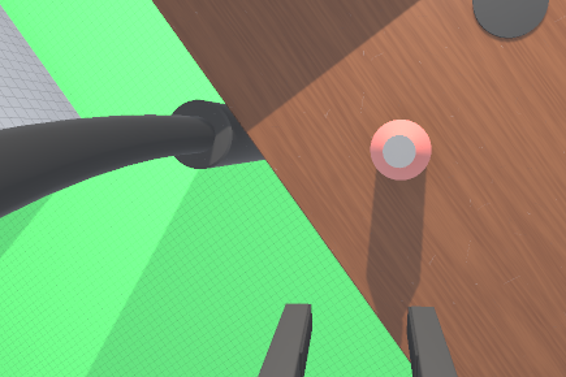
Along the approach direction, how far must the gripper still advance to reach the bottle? 27.6 cm
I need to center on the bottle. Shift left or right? right
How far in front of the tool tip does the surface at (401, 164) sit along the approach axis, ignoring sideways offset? 27.3 cm
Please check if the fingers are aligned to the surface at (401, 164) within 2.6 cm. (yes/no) no
